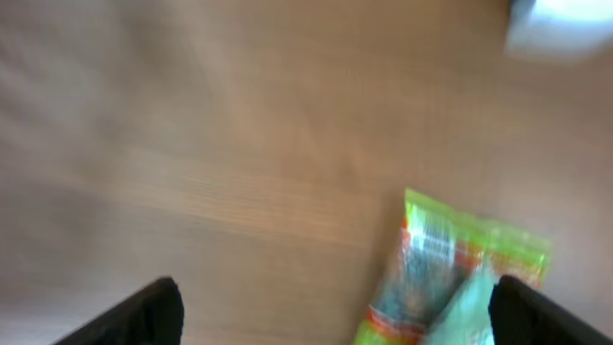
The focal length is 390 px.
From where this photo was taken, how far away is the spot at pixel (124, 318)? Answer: Roughly 3.0 in.
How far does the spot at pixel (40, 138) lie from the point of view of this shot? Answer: Roughly 12.0 in.
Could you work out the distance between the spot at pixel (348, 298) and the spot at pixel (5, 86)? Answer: Roughly 12.0 in.
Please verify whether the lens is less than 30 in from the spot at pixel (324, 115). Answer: Yes.
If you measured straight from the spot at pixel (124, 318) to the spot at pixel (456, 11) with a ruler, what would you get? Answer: Roughly 13.8 in.
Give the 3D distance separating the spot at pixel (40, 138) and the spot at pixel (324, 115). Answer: Roughly 8.4 in.
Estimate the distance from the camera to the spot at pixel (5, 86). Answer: Roughly 12.0 in.
